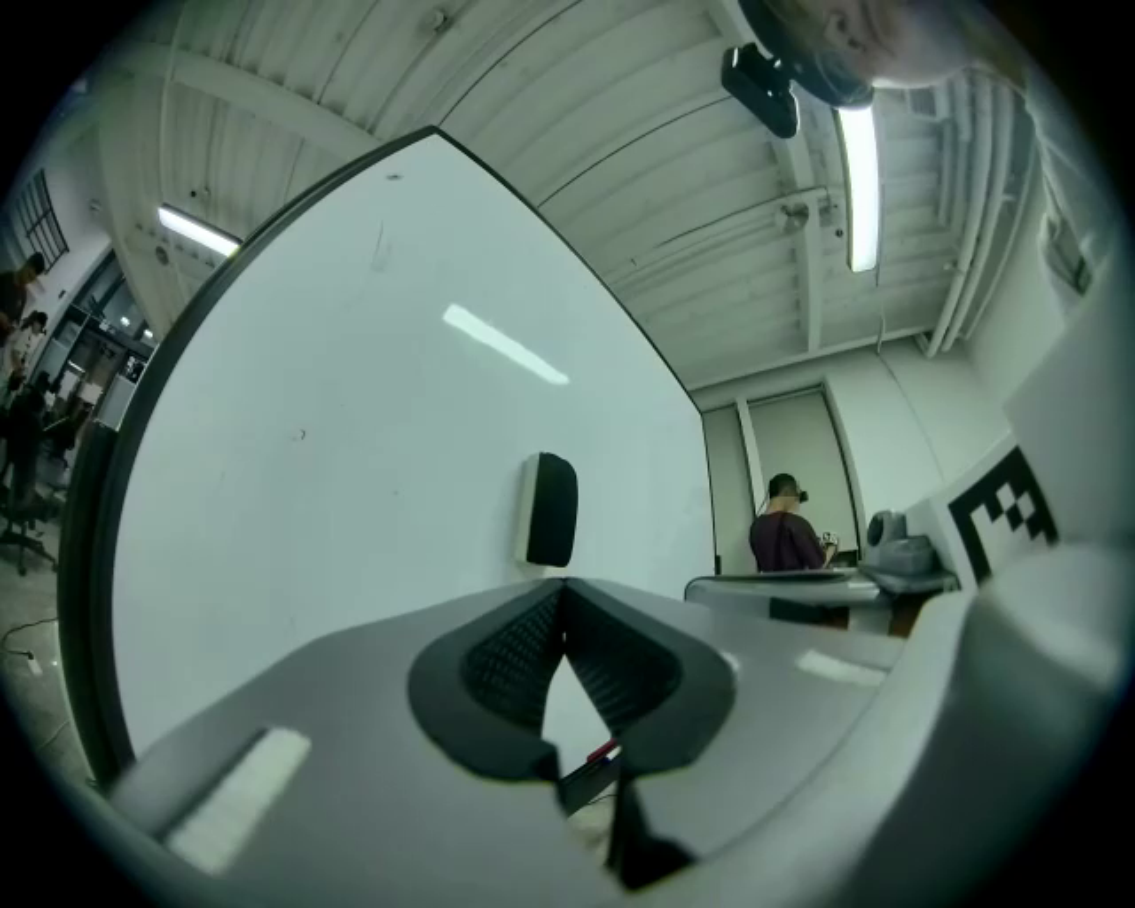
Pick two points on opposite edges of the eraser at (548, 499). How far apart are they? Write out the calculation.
Real size ≈ 10.7 cm
Endpoints: (541, 566), (553, 454)
Size in pixels = √((553 - 541)² + (566 - 454)²) = 113 px
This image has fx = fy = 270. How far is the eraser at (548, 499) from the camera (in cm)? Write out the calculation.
Depth = focal length × real size / size in pixels = 270 × 10.7 / 113 = 25.6 cm
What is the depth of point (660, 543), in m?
0.477
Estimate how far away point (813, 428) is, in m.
1.769
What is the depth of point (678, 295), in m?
1.577
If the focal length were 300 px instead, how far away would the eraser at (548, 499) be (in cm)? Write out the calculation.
Depth = focal length × real size / size in pixels = 300 × 10.7 / 113 = 28.4 cm
